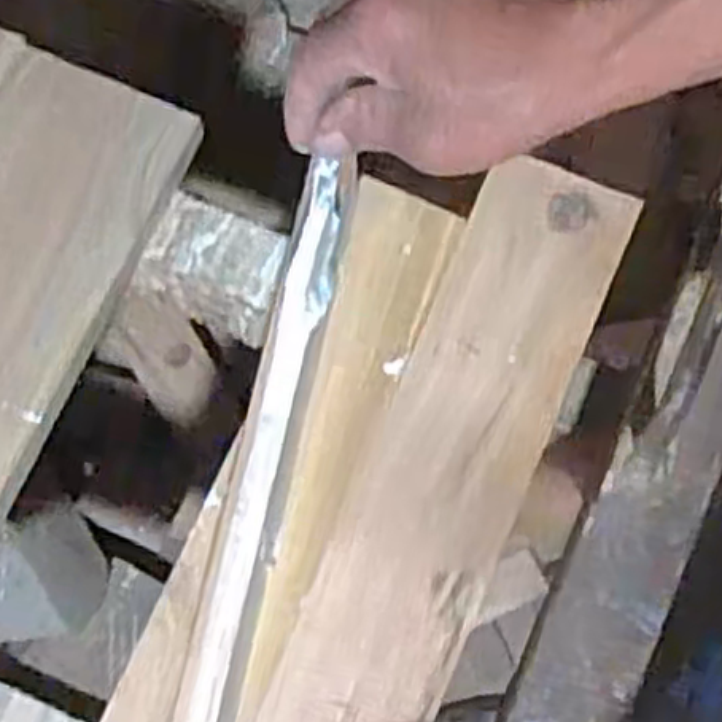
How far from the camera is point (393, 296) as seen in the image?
0.641 m

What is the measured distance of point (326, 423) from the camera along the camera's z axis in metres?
0.608

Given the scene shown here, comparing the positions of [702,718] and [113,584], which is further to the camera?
[113,584]

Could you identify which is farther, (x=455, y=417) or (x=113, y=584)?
(x=113, y=584)

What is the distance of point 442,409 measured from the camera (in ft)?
2.032

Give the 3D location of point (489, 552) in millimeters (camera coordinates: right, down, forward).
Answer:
(69, 104, 585)

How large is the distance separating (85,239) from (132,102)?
9.0cm

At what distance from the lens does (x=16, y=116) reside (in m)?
0.663

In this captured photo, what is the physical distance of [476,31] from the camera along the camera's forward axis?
1.369ft

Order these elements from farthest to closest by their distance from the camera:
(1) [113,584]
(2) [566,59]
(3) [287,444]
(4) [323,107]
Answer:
(1) [113,584], (3) [287,444], (4) [323,107], (2) [566,59]

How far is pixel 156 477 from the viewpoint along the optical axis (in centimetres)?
120.1

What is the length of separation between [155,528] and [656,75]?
2.919ft

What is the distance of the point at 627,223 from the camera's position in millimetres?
650

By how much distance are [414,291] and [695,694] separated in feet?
0.904

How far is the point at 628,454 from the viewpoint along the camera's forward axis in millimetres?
547

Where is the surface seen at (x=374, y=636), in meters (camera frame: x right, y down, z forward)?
(0.007, 0.149, 0.581)

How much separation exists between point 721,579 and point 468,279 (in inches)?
8.76

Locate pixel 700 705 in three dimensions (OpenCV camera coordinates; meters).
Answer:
(0.187, 0.190, 0.591)

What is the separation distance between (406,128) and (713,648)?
0.347 m

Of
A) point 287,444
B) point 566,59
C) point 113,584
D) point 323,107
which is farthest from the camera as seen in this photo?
point 113,584

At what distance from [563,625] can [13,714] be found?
0.994ft

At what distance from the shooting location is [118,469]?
3.886 feet

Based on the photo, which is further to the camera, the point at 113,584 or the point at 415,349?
the point at 113,584
